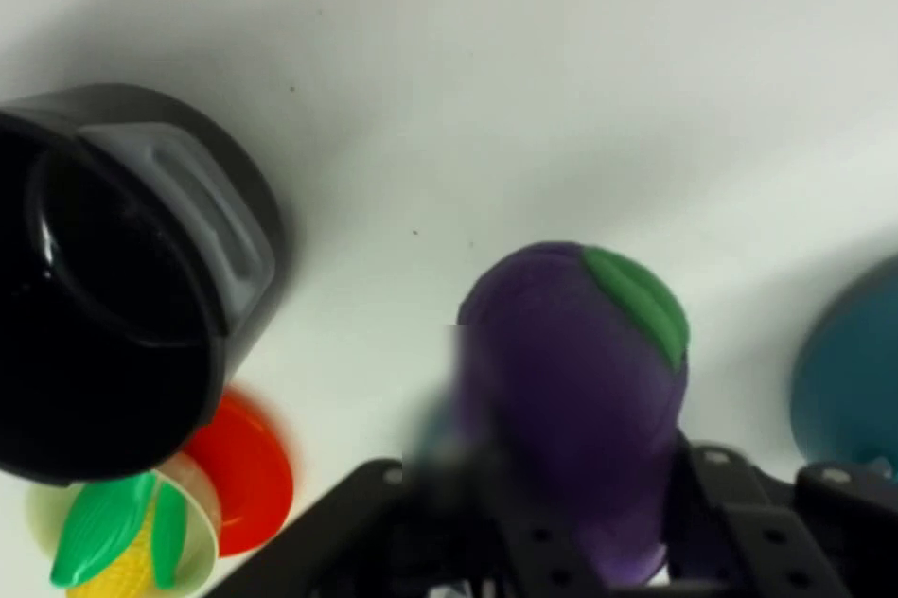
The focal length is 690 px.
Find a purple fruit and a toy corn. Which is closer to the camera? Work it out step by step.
Purple fruit: pixel (571, 332), depth: about 14.1 cm
Toy corn: pixel (120, 558), depth: about 27.8 cm
Depths: 14.1 < 27.8
Closer: purple fruit
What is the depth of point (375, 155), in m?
0.252
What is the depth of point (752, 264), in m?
0.264
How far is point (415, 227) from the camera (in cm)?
26.4
